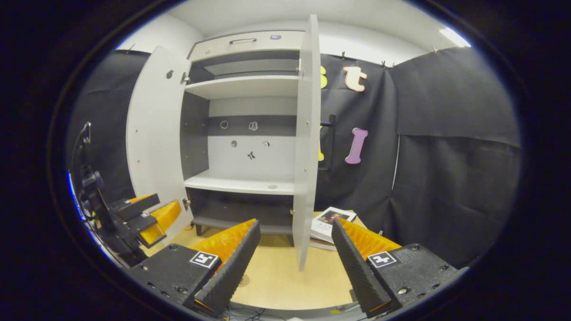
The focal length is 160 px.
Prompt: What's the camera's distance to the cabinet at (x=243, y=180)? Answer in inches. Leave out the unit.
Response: 24.4

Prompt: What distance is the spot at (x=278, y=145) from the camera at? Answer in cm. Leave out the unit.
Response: 73.5

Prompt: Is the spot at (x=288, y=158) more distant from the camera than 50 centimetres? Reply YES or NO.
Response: YES.

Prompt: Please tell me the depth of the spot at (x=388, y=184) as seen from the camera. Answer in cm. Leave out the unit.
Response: 97.1

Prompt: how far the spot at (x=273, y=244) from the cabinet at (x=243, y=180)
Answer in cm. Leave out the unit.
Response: 39.0

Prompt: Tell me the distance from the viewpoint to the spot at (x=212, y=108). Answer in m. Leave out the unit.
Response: 0.713

